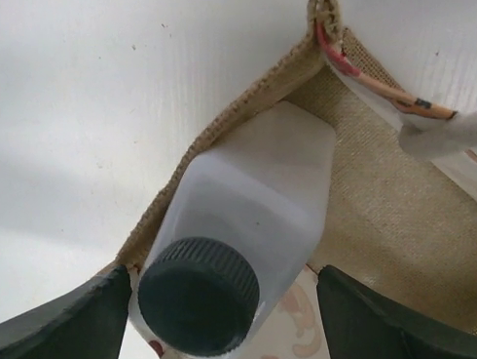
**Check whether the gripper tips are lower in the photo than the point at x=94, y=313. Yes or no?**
No.

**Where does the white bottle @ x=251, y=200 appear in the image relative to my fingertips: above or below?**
The white bottle @ x=251, y=200 appears above the fingertips in the image.

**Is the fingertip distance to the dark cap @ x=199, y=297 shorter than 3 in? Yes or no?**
yes

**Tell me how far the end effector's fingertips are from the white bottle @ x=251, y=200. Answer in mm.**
It measures 47 mm.

